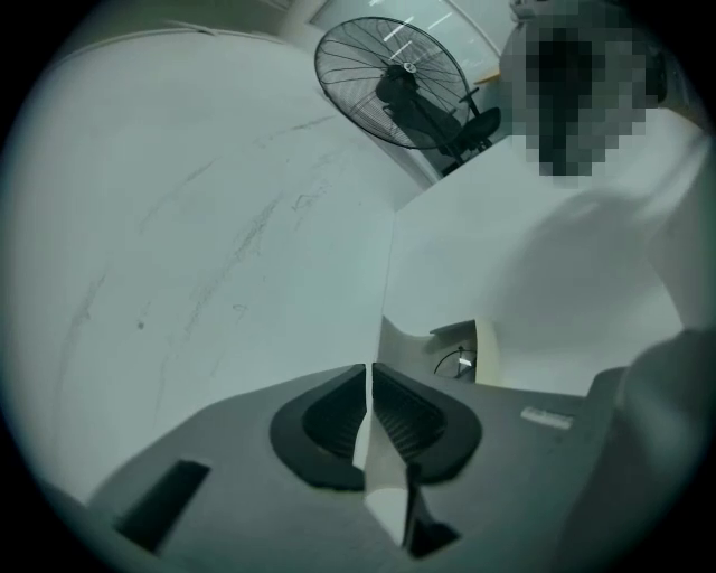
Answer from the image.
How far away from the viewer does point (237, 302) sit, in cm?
That's 13.8 cm.
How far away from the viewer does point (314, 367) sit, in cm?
That's 16.7 cm.
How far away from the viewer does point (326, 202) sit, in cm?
That's 26.0 cm.
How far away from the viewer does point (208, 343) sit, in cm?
That's 11.1 cm.
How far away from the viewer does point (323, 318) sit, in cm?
That's 19.5 cm.
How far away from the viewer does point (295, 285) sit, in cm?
That's 18.4 cm.
